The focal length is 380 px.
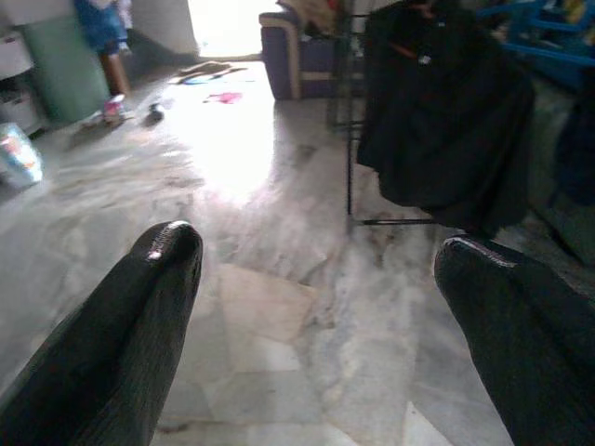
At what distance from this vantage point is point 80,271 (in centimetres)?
114.3

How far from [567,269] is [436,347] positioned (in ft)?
1.64

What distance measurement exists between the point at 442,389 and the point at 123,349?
91.9cm

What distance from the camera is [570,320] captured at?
2.49 inches

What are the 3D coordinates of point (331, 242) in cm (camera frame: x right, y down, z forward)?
(10.0, 6.2, 121.7)

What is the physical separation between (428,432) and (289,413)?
0.29m

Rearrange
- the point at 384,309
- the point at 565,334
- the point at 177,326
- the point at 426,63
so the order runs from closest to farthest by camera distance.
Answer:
1. the point at 565,334
2. the point at 177,326
3. the point at 426,63
4. the point at 384,309

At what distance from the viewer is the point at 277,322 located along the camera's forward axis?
985mm

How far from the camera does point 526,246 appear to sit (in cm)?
116.8

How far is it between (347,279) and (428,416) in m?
0.41

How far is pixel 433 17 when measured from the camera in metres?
0.60

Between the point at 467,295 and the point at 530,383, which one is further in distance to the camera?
the point at 467,295

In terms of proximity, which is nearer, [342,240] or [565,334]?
[565,334]

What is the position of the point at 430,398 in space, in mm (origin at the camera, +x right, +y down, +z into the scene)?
(285, 380, 824)

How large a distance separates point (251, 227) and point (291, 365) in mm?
528

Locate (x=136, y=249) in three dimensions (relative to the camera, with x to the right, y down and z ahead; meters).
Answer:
(-0.036, 0.006, 0.082)

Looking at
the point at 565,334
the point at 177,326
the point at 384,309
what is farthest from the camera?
the point at 384,309

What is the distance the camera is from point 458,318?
0.09m

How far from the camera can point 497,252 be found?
0.281 feet

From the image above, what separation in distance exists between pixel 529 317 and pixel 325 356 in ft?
2.93

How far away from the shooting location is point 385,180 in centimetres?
76.6

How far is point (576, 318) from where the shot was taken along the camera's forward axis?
63mm
